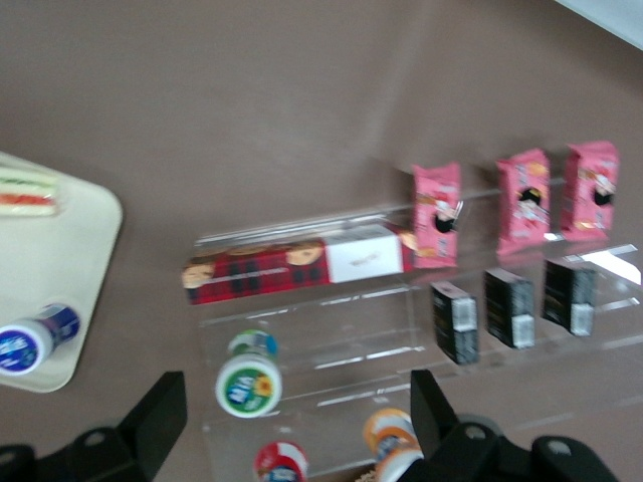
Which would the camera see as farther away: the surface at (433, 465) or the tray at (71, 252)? tray at (71, 252)
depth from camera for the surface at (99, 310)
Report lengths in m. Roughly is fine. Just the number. 0.48
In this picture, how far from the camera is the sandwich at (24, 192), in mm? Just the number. 447
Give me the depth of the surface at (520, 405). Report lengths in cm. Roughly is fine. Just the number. 57
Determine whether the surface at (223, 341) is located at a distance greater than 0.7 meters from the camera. No.
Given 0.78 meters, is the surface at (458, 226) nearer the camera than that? Yes.
